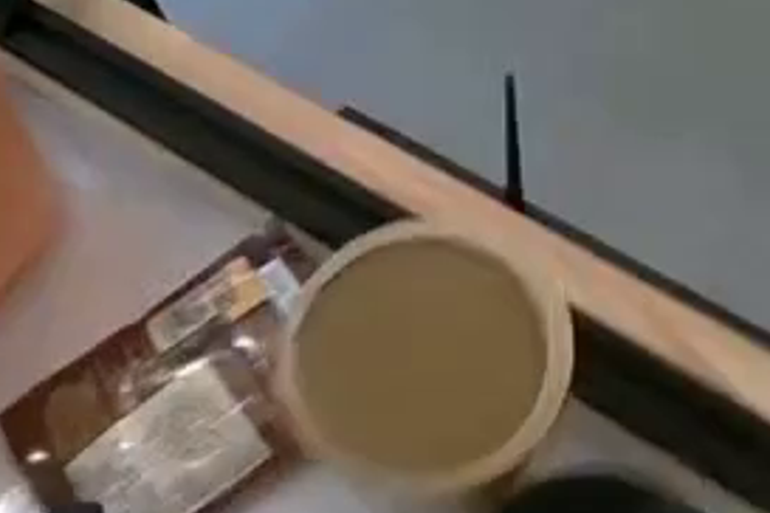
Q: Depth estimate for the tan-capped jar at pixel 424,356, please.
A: 0.188 metres
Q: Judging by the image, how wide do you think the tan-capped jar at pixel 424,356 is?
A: 0.059 metres
